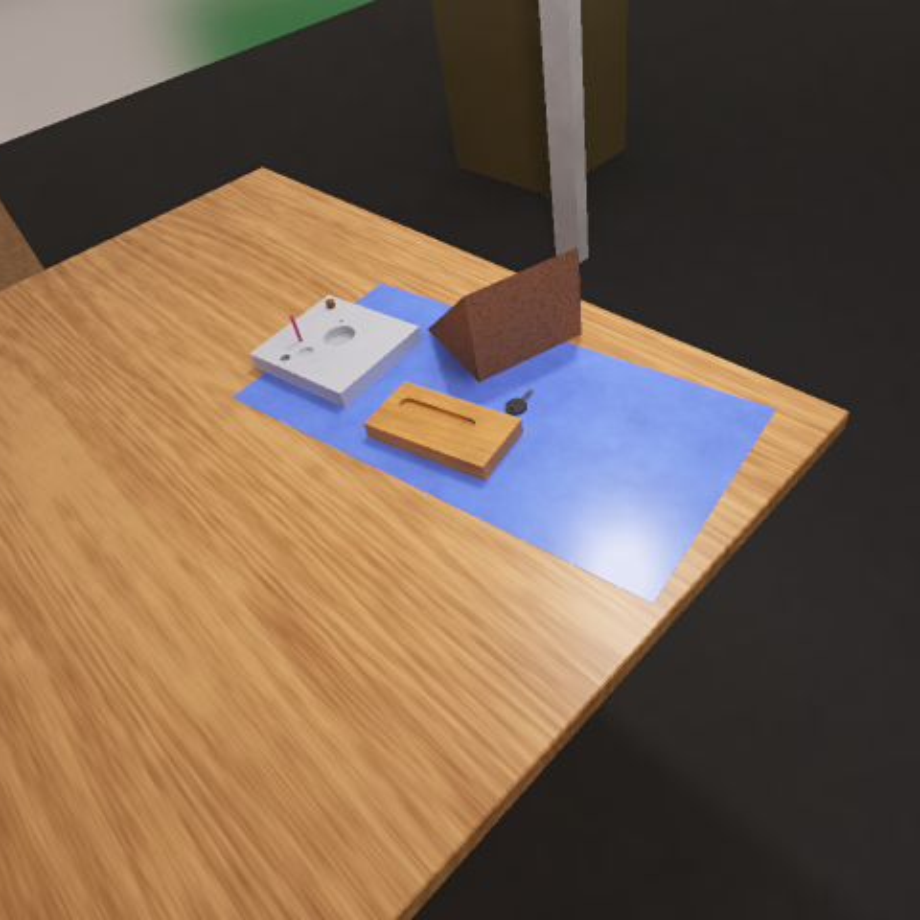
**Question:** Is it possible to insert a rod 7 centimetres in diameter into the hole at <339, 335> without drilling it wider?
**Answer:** No

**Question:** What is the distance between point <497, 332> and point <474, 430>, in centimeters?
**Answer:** Around 14 centimetres

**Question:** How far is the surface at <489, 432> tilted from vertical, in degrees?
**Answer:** Around 90 degrees

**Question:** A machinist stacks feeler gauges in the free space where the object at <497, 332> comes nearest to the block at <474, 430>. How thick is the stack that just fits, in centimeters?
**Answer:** Around 6 centimetres

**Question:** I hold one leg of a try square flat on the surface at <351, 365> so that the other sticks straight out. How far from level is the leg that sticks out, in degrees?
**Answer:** Around 90 degrees

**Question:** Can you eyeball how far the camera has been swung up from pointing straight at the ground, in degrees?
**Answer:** Around 45 degrees

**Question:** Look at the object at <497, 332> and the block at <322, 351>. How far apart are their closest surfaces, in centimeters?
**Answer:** Around 2 centimetres

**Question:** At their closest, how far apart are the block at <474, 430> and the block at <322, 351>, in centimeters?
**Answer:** Around 6 centimetres

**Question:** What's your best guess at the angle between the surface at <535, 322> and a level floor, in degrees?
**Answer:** Around 90 degrees

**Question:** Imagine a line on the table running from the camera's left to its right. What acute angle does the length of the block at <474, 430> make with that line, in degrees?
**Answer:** Around 34 degrees

